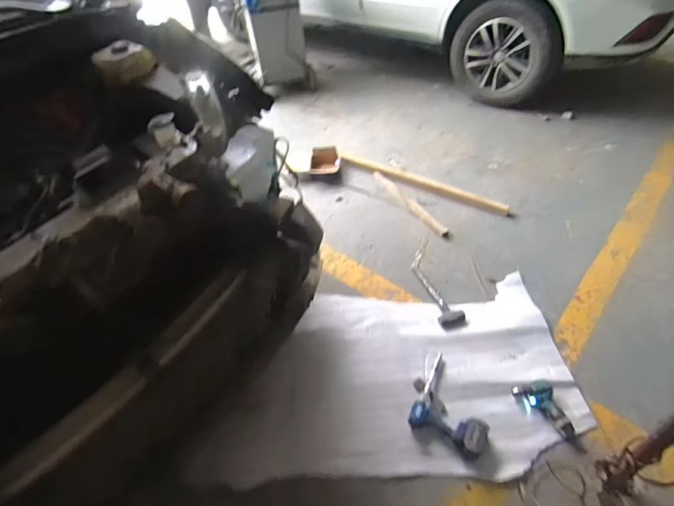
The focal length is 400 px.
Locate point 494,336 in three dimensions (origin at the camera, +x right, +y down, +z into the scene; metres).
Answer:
(0.638, 0.339, 1.614)

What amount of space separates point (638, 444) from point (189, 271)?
51.42 inches

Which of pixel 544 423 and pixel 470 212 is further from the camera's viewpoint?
pixel 470 212

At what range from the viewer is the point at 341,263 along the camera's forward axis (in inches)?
76.87

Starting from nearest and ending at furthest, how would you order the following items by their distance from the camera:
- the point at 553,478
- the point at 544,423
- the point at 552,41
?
the point at 553,478, the point at 544,423, the point at 552,41

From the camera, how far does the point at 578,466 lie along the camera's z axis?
1.297 metres

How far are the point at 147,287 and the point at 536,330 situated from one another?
4.626 ft

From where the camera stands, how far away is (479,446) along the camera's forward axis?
4.281 feet

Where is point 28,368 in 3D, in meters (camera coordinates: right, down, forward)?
(-0.649, 0.243, 0.841)

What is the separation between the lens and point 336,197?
2.309m

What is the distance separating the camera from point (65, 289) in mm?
855

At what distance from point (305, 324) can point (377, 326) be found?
0.309 metres

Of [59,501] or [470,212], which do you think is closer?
[59,501]

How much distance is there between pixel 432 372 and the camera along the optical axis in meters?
1.530

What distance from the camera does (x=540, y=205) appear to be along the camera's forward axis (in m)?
2.155

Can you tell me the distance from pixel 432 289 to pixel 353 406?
0.628m

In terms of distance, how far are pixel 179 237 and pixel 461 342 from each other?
3.837 feet

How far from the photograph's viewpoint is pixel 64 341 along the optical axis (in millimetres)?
888

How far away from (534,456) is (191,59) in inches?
70.80

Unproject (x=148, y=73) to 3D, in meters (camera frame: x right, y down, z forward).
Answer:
(-0.631, -0.601, 1.339)

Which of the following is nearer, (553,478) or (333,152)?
(553,478)

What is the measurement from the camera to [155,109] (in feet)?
4.499

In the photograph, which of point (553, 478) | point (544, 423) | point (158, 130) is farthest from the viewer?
point (544, 423)
